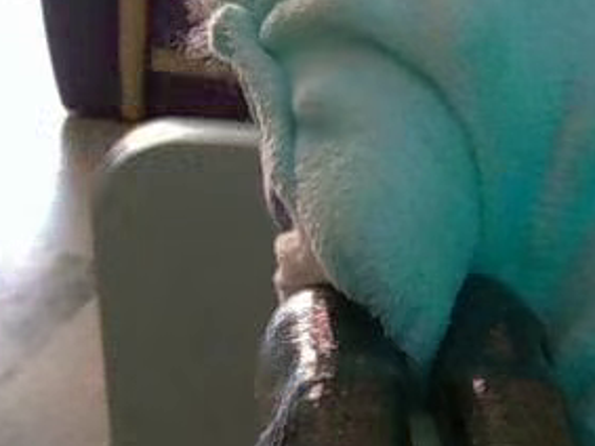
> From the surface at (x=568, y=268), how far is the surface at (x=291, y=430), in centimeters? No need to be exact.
4 centimeters
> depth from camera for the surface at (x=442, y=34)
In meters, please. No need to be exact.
0.10 meters
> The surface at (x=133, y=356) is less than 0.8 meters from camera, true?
yes
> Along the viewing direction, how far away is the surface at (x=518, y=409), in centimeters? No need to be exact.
7 centimeters
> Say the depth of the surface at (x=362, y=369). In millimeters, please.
74 millimeters
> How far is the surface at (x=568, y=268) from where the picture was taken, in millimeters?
97 millimeters
